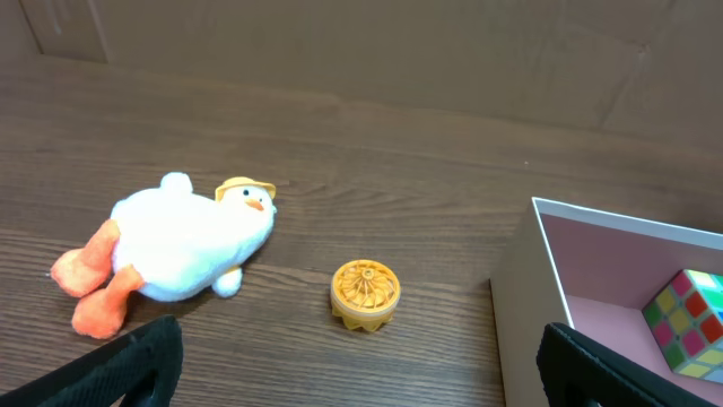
If the photo were flipped upside down, which of the colour cube near (684,312) or the duck would end up nearer the bottom edge?
The duck
If this photo were flipped top-to-bottom, on which side would the box near (591,260) appear, right or left?
Right
Turning the picture a quarter turn clockwise, is the colour cube near (684,312) then below or above the duck?
Below
Suppose a calibration error shifted a marker from the duck to the colour cube near (684,312). In which direction is the shift, left or right?
Right
Suppose two copies of the box near (591,260) slid sideways at the same speed in opposite directions. Which way, right or left, is the one that exits the photo first going?
Right
